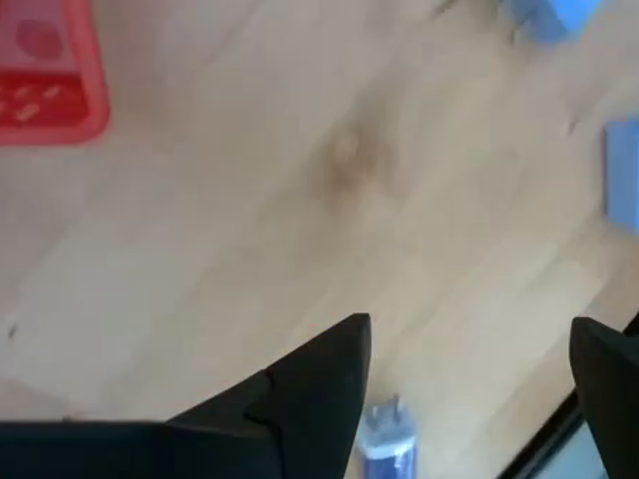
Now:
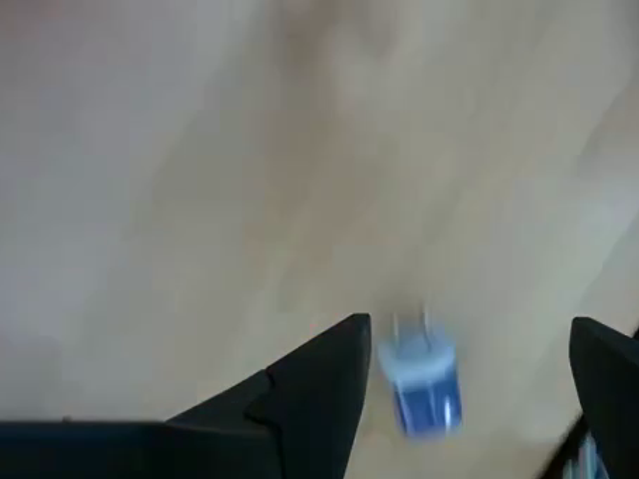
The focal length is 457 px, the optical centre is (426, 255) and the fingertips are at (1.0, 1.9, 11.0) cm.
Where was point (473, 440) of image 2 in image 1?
out of view
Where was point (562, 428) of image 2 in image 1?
out of view
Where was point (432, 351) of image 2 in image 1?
[400, 427]
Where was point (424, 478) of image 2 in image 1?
out of view
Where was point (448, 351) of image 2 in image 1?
[413, 428]
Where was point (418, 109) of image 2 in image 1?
[419, 242]
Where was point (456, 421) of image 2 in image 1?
out of view
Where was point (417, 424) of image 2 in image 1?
out of view
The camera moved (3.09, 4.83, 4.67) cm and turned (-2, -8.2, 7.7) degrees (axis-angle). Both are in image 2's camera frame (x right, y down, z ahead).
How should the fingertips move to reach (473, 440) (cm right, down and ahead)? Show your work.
In image 1: out of view, so can't triangulate
Depth by eye ≈ 23.7 cm
Right of the camera = (x − centre x) × depth ÷ focal length = (473 − 426) × 23.7 ÷ 457 = 2.4 cm
Down from the camera = (y − centre y) × depth ÷ focal length = (440 − 255) × 23.7 ÷ 457 = 9.6 cm
Offset = (right, down, depth) − fingertips = (2.4, 9.6, 23.7) − (1.0, 1.9, 11.0) = (1.4, 7.7, 12.7) cm
If I closed now, would that point be between the fingertips? no
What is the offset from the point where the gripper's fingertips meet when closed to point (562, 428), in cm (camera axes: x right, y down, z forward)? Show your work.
In image 1: out of view, so can't triangulate
Depth by eye ≈ 25.5 cm
Right of the camera = (x − centre x) × depth ÷ focal length = (562 − 426) × 25.5 ÷ 457 = 7.6 cm
Down from the camera = (y − centre y) × depth ÷ focal length = (428 − 255) × 25.5 ÷ 457 = 9.7 cm
Offset = (right, down, depth) − fingertips = (7.6, 9.7, 25.5) − (1.0, 1.9, 11.0) = (6.6, 7.8, 14.5) cm
If I closed now, would that point be between the fingertips? no
